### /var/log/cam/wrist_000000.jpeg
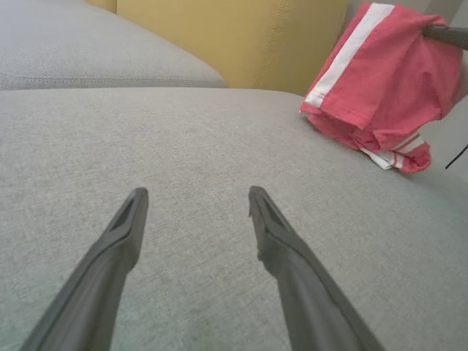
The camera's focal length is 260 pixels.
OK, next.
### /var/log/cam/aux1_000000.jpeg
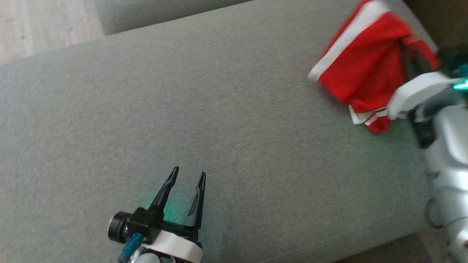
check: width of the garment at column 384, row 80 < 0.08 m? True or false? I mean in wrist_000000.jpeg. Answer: false
